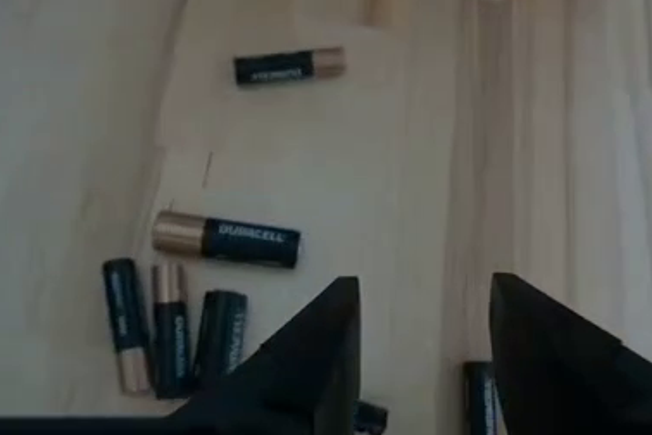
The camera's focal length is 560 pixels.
Q1. If the hand keeps moving straight where it points, how far until the fingertips are level with the smaller dark battery at pixel (221, 339) (mm)? Return JSON.
A1. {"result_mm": 55}

Q2. Determine if the smaller dark battery at pixel (221, 339) is positioned left of the end effector. Return JSON.
A2. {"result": true}

